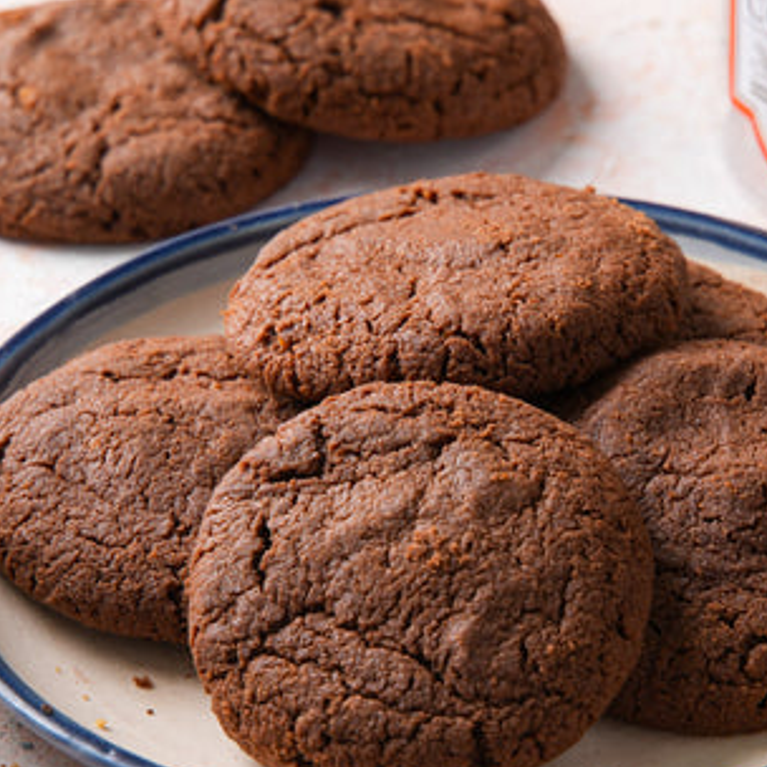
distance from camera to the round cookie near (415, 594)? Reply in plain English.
That's 45.1 cm.
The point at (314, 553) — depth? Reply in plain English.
The camera is 45.8 cm from the point at (314, 553).
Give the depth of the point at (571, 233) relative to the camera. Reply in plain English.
Somewhere near 51.1 cm.
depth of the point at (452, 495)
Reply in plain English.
Roughly 46.0 cm.
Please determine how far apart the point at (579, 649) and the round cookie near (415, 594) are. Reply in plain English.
Straight line: 2.9 cm.
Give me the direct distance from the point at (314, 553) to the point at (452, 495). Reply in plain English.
That's roughly 2.5 cm.
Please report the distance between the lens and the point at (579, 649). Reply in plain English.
44.6 cm or so.
